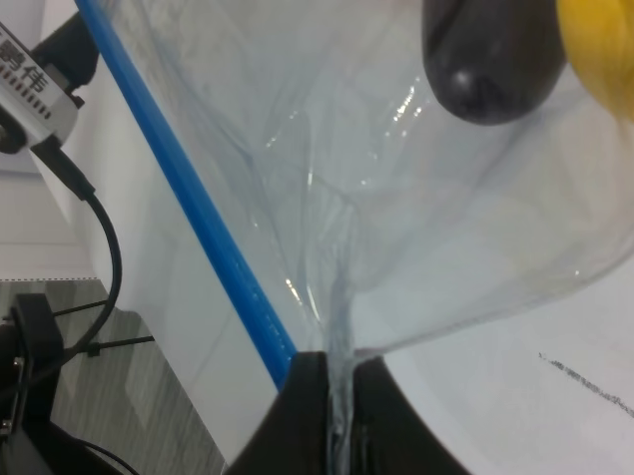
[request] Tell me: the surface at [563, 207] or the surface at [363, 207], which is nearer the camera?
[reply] Between the surface at [563, 207] and the surface at [363, 207], the lens is nearest to the surface at [563, 207].
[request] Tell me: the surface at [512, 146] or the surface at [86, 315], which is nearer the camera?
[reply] Between the surface at [512, 146] and the surface at [86, 315], the lens is nearest to the surface at [512, 146].
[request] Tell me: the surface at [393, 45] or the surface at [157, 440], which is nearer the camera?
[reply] Between the surface at [393, 45] and the surface at [157, 440], the lens is nearest to the surface at [157, 440].
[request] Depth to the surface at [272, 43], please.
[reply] By my estimate, the surface at [272, 43] is 13.4 inches from the camera.
